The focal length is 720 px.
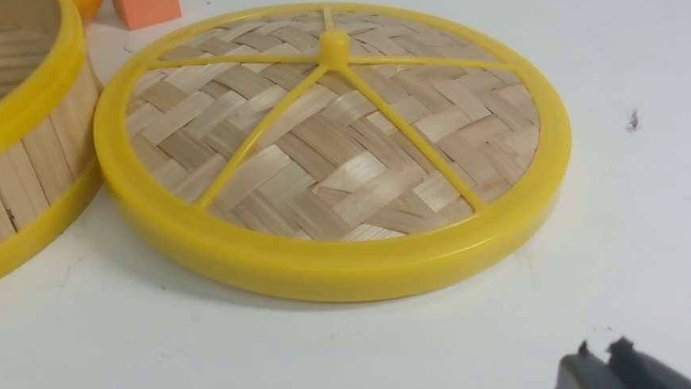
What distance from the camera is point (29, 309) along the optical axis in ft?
0.982

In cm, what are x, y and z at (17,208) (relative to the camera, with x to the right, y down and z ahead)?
(-14.2, 0.6, 30.6)

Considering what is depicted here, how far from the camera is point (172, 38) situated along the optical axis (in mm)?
397

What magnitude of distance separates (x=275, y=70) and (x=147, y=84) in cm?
6.4

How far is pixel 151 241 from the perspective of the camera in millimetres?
306

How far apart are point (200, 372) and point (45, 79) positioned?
0.142m

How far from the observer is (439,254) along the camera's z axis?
28.3 centimetres

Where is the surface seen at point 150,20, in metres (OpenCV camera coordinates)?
(-0.127, -0.113, 0.472)

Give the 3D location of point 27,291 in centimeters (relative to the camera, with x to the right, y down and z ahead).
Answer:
(-13.8, 4.2, 30.7)

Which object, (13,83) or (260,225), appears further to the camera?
(13,83)

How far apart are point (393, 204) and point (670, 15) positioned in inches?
10.29

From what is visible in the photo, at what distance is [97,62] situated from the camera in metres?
0.440

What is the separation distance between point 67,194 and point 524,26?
0.286 meters

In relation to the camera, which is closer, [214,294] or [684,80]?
[214,294]

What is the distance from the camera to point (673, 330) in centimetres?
28.0

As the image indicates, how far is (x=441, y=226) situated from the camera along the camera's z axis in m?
0.289

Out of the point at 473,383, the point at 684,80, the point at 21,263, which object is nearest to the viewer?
the point at 473,383

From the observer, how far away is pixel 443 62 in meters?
0.361

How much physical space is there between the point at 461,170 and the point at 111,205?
16.7 cm

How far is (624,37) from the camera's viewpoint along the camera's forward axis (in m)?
0.439

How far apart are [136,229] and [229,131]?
2.34 inches

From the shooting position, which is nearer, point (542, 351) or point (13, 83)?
point (542, 351)

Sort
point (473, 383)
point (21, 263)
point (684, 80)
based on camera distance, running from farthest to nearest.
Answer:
point (684, 80) > point (21, 263) > point (473, 383)
